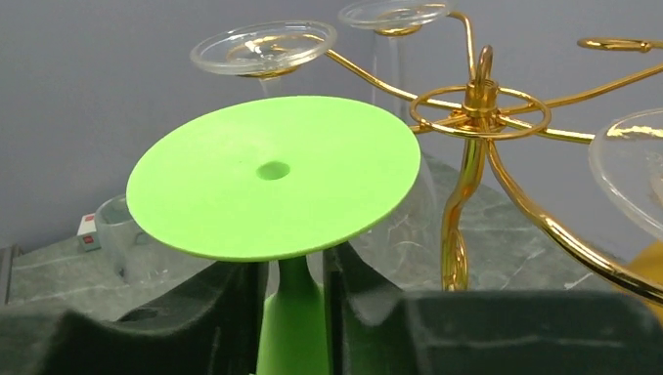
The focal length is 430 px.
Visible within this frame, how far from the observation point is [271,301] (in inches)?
4.91

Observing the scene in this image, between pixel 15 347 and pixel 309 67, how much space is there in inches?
31.69

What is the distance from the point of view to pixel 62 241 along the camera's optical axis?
660 millimetres

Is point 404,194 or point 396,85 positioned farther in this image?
point 396,85

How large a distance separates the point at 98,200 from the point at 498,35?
67.3cm

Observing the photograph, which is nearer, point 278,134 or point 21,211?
point 278,134

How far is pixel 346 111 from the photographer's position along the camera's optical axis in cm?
12.9

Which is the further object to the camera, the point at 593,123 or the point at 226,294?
the point at 593,123

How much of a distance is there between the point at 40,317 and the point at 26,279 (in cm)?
70.9

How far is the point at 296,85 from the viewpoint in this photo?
80.2cm

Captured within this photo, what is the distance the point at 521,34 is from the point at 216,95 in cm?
47.8

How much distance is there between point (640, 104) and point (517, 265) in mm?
225

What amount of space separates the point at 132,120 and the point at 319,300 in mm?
647

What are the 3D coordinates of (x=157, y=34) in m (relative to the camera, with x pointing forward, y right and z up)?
(0.635, -0.267, 0.235)

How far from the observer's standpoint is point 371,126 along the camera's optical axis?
4.76 inches

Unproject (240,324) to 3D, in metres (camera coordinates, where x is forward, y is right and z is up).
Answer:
(0.096, -0.021, -0.031)

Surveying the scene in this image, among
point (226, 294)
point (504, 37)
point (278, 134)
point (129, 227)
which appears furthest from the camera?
point (504, 37)

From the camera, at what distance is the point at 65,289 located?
567mm

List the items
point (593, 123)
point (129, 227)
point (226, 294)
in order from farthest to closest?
point (593, 123)
point (129, 227)
point (226, 294)

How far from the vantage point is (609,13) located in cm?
46.1

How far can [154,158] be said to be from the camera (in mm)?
113

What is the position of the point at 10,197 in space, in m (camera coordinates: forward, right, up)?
(0.623, -0.493, -0.016)

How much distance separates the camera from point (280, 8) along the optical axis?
72.1 cm
